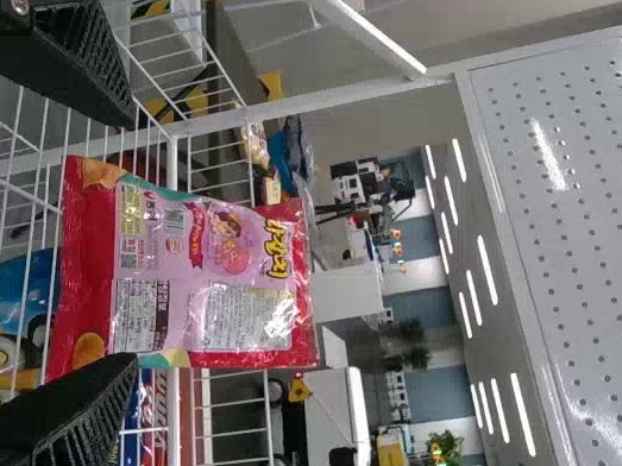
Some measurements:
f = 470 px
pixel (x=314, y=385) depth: 335.5 cm
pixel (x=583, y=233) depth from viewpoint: 42.6 cm
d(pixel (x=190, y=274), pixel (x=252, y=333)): 7.6 cm
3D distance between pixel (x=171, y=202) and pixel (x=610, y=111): 43.4 cm
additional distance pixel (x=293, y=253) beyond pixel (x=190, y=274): 7.0 cm
